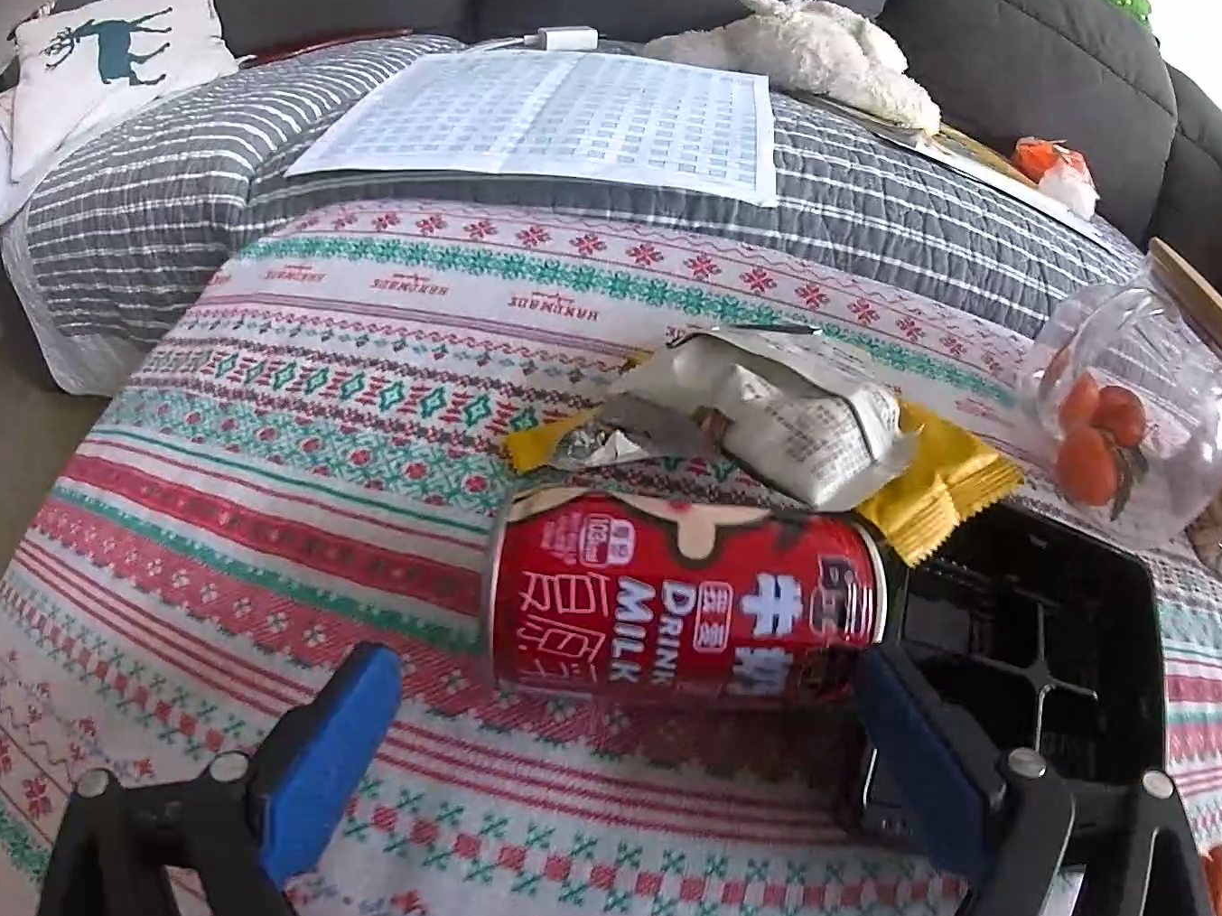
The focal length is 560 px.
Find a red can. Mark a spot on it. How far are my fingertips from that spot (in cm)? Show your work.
Where the fingertips would meet: pixel (624, 639), depth ~ 13.1 cm
Red can: pixel (636, 600), depth ~ 10.4 cm
Ahead = object depth - fingertip depth = 10.4 - 13.1 = -2.7 cm
Right of the fingertips ~ 0.2 cm
Down from the fingertips ~ -1.5 cm
Distance = sqrt(ahead**2 + right**2 + down**2) = sqrt((-2.7)**2 + 0.2**2 + (-1.5)**2) = 3.1 cm
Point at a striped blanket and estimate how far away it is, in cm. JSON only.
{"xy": [646, 889], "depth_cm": 10.9}
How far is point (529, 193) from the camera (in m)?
0.263
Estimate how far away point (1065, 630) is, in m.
0.139
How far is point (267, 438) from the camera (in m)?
0.173
